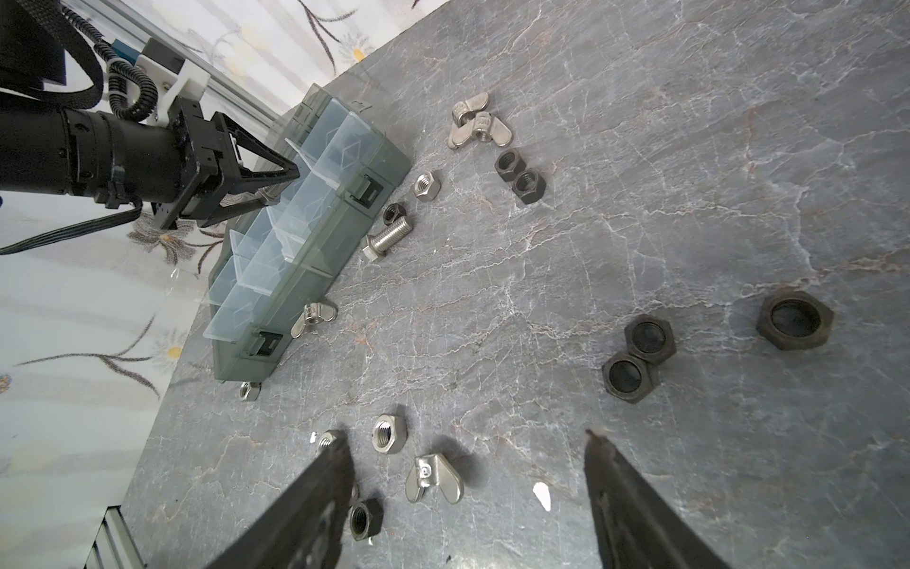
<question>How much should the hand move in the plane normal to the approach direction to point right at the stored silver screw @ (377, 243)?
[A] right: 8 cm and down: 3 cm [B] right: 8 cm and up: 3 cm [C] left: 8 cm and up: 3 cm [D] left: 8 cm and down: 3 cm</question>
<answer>[D] left: 8 cm and down: 3 cm</answer>
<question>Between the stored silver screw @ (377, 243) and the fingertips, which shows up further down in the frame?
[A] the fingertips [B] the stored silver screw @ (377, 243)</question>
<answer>[A] the fingertips</answer>
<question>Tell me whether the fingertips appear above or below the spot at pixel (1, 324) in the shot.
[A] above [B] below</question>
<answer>[B] below</answer>
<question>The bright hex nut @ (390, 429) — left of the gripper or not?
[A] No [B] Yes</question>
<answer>[B] Yes</answer>
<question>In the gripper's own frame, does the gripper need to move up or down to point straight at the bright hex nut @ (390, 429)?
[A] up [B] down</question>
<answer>[B] down</answer>
